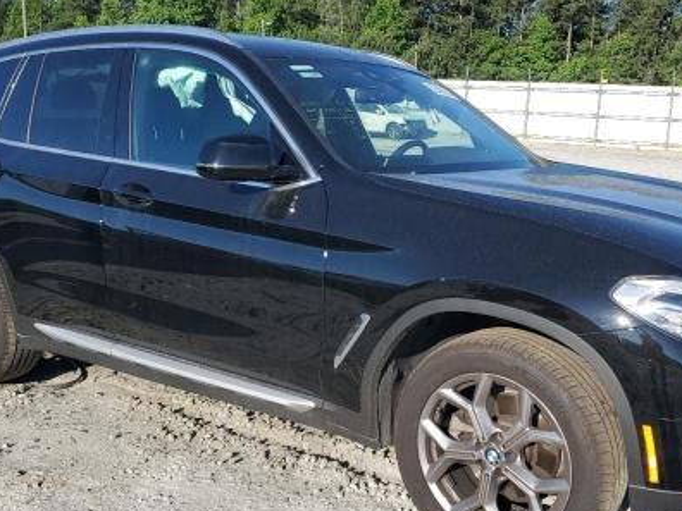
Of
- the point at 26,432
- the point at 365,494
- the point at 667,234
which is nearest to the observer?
the point at 667,234

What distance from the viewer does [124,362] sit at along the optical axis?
3998mm

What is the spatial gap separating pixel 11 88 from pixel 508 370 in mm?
3098

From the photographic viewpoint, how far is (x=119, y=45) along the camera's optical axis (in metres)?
4.18

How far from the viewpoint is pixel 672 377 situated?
2572 mm

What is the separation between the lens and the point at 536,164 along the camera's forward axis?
13.9 ft

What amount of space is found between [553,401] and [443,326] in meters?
0.53

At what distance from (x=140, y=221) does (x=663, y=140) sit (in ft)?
102

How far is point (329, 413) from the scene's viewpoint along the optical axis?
3336mm

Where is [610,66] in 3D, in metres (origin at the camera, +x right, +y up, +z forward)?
(20.07, 14.10, 65.00)

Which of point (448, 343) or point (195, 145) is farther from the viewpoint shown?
point (195, 145)

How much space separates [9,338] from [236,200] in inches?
68.6

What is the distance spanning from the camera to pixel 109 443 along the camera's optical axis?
4089 mm

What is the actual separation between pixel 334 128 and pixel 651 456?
1757 mm

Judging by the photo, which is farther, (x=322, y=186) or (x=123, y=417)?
(x=123, y=417)

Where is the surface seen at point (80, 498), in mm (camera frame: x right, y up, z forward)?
(-1037, -970, 3541)

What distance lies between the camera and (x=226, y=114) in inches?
147

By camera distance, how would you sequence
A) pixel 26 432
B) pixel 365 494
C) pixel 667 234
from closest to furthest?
pixel 667 234 → pixel 365 494 → pixel 26 432

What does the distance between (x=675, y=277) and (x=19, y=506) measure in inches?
102

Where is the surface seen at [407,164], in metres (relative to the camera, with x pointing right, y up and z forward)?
(0.27, 0.37, 3.57)

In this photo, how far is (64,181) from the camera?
4.11m

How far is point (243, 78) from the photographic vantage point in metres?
3.68
